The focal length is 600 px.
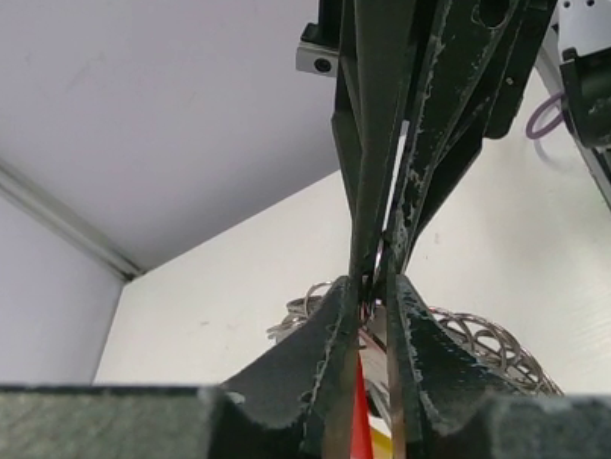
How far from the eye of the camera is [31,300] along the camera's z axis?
34.37 inches

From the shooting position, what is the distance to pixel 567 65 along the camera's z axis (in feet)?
1.399

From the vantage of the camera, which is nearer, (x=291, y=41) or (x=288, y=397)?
(x=288, y=397)

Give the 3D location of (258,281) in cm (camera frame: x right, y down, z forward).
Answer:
(-5.8, 6.5, 77.0)

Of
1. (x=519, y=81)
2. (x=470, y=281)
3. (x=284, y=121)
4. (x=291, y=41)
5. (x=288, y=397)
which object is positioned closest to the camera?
(x=288, y=397)

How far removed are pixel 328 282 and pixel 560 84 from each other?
347 millimetres

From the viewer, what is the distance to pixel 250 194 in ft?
3.023

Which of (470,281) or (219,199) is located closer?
(470,281)

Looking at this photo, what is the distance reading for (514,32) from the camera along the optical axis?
0.166m

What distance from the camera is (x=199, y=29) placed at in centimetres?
73.6

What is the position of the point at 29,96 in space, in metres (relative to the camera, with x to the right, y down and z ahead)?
(-0.361, -0.176, 0.820)

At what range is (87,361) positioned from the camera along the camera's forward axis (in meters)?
0.903

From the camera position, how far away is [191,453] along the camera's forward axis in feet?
0.132

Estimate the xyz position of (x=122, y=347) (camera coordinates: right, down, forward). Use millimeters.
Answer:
(-256, 166, 876)

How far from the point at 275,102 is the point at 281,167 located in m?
0.111

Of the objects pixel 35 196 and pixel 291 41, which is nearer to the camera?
pixel 291 41

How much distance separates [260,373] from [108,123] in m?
0.818

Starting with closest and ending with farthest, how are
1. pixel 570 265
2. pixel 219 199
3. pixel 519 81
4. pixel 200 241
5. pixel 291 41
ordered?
pixel 519 81 → pixel 570 265 → pixel 291 41 → pixel 219 199 → pixel 200 241

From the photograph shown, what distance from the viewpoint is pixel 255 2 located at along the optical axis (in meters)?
0.708

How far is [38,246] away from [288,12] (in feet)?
1.685

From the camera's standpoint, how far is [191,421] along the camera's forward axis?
0.041 meters

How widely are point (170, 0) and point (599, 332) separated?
1.930ft

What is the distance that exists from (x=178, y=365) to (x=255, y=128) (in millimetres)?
330
